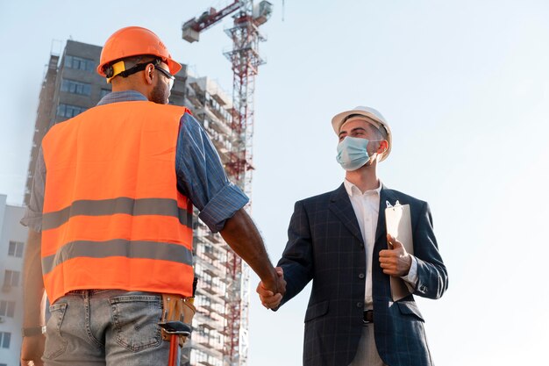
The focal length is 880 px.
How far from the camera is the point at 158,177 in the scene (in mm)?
4309

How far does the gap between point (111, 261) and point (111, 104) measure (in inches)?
36.4

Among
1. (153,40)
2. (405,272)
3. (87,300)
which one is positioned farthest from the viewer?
(405,272)

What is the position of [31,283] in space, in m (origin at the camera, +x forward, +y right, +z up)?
(4.74, -1.31, -0.54)

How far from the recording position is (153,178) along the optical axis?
4.30 m

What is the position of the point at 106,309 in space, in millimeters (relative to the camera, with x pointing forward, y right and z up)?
(4109, -782, -588)

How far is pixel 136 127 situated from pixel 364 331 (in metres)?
2.38

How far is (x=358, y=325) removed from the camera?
5957mm

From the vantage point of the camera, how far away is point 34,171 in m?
4.94

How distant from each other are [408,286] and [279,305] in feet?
3.12

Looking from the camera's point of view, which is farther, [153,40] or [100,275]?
[153,40]

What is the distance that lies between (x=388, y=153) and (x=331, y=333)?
1650 mm

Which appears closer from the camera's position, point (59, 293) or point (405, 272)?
point (59, 293)

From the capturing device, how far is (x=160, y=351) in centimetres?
404

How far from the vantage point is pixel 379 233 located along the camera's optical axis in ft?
20.8

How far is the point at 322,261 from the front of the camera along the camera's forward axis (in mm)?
6359

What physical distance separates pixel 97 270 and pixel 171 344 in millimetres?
499

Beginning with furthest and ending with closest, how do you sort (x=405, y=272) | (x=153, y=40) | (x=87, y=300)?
(x=405, y=272) → (x=153, y=40) → (x=87, y=300)

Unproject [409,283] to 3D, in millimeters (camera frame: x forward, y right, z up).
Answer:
(6094, 930, -691)

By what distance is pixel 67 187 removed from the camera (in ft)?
14.8

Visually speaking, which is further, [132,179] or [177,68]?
[177,68]

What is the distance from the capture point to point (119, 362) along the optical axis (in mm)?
4016

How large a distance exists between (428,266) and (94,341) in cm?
278
